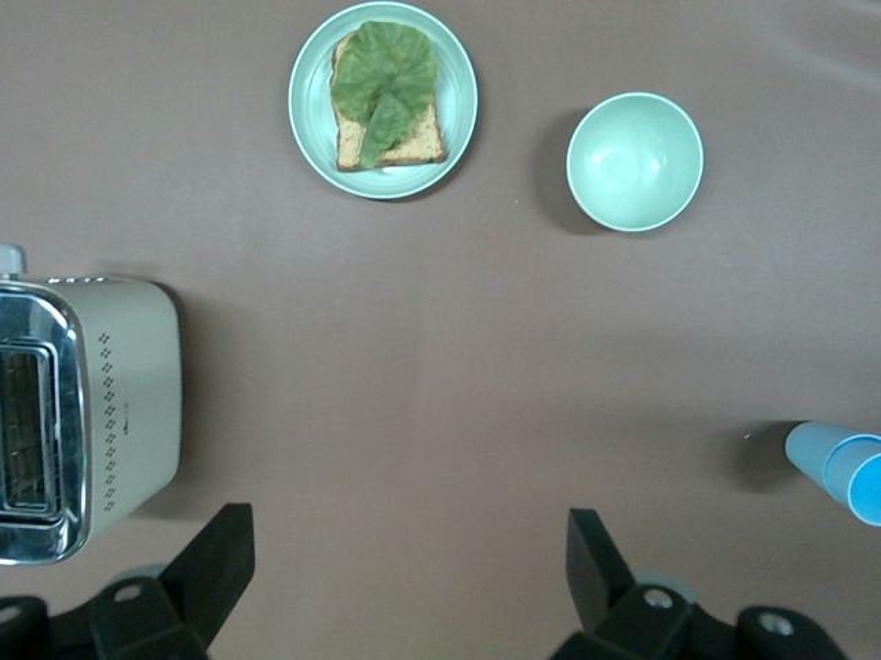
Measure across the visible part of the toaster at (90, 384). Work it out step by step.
Real size ≈ 24.4 cm
Opposite edges: (90, 277), (90, 538)
Size in pixels = 538 − 277 = 261 px
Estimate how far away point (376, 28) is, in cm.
54.3
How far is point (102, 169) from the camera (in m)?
0.60
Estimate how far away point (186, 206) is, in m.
0.60
